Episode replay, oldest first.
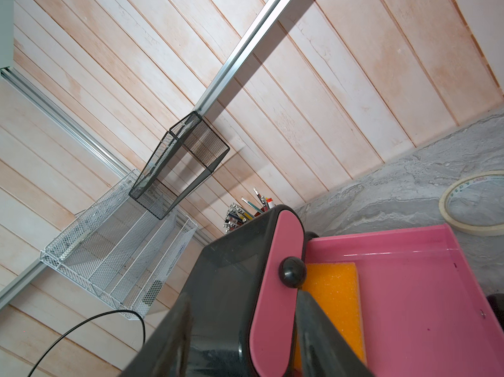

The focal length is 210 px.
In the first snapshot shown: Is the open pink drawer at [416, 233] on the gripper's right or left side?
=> Right.
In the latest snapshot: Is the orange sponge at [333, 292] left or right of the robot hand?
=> Right.
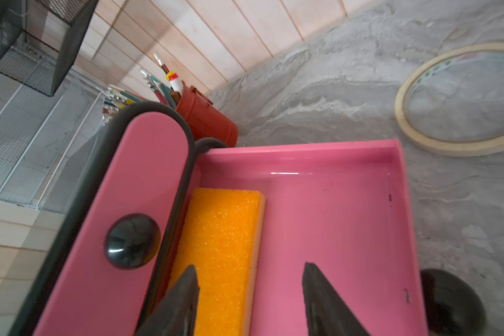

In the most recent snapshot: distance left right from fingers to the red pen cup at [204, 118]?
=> Left: 7.7 cm.
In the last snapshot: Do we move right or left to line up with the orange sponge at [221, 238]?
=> Left.
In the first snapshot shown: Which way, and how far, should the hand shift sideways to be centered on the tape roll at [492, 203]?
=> Right: 31.5 cm.
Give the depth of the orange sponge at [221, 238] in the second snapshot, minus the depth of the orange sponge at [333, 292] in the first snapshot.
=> -8.4 cm.
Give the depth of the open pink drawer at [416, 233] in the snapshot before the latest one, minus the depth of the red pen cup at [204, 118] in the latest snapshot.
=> -6.9 cm.
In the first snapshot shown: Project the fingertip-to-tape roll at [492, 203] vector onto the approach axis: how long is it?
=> Approx. 17.5 cm.
